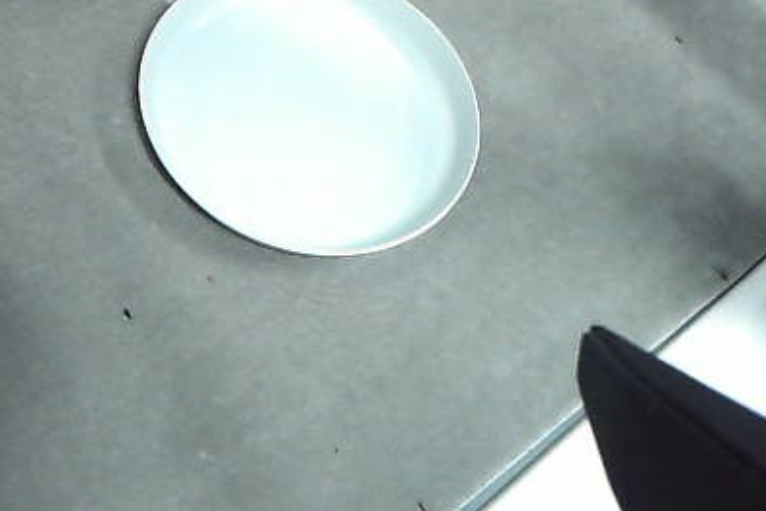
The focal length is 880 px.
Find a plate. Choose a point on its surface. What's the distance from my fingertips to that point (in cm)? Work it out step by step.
Where the fingertips would meet: at (263, 356), depth ~ 12.3 cm
Plate: at (308, 104), depth ~ 48.8 cm
Ahead = object depth - fingertip depth = 48.8 - 12.3 = 36.5 cm
Right of the fingertips ~ 2.8 cm
Down from the fingertips ~ -5.1 cm
Straight-line distance = sqrt(ahead**2 + right**2 + down**2) = sqrt(36.5**2 + 2.8**2 + (-5.1)**2) = 37.0 cm
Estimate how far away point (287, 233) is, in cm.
44.5
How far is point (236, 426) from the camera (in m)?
0.396
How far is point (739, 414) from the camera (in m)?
0.095
